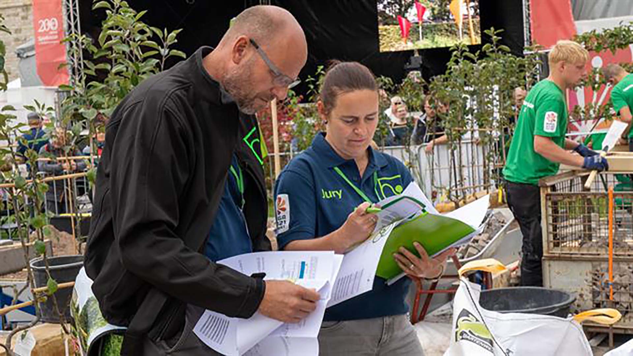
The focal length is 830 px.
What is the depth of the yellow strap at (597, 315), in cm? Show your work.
Edges: (572, 316), (622, 316)
Real span ≈ 15.5 cm
Apparent span = 622 - 572 = 50 px
Distance from the camera = focal length * real span / apparent span = 830 * 15.5 / 50 = 257.3 cm
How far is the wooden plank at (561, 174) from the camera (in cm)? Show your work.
Edges: (539, 186), (590, 171)
Real span ≈ 30.2 cm
Apparent span = sqrt((590 - 539)^2 + (186 - 171)^2) = 53 px
Distance from the camera = focal length * real span / apparent span = 830 * 30.2 / 53 = 472.9 cm
